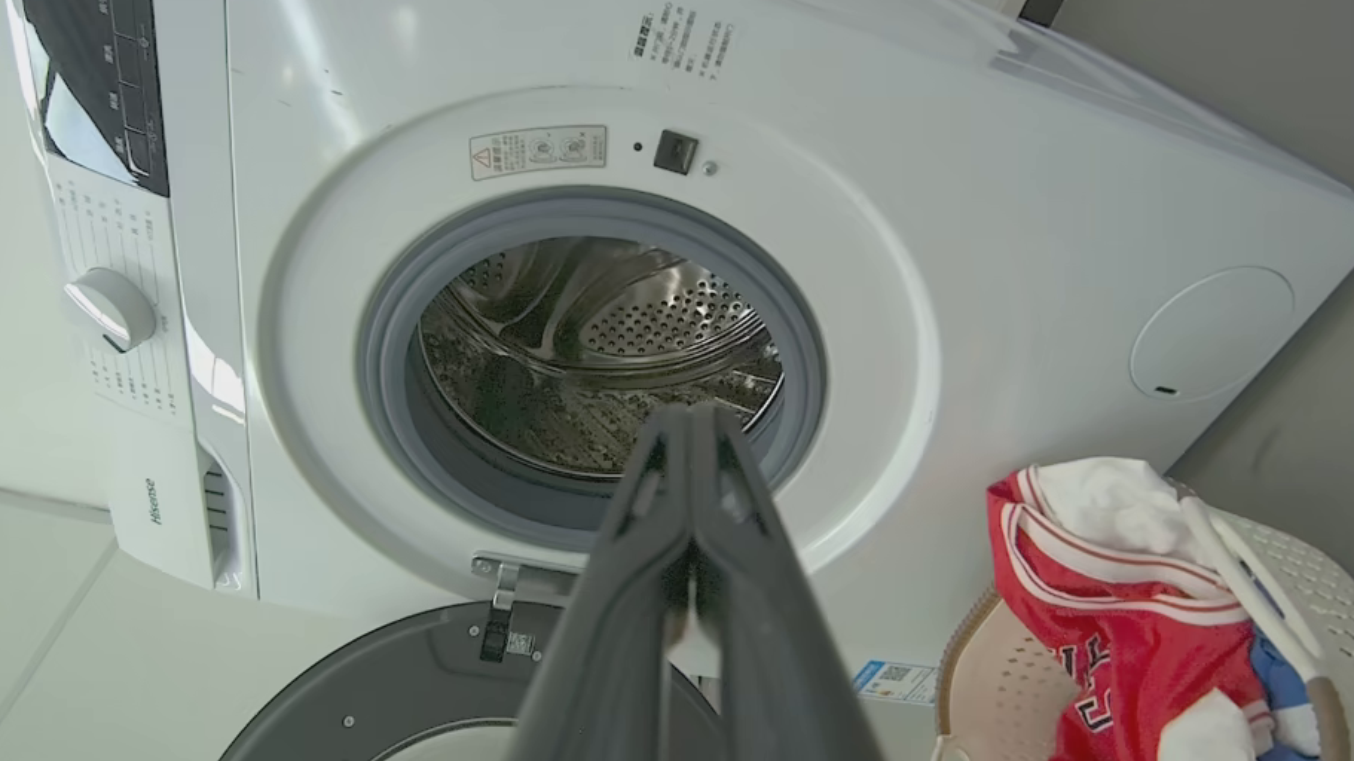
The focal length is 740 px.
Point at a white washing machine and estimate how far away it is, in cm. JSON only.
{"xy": [529, 158], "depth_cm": 43.3}
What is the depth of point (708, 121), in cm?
41.7
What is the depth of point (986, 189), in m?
0.429
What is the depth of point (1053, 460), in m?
0.566
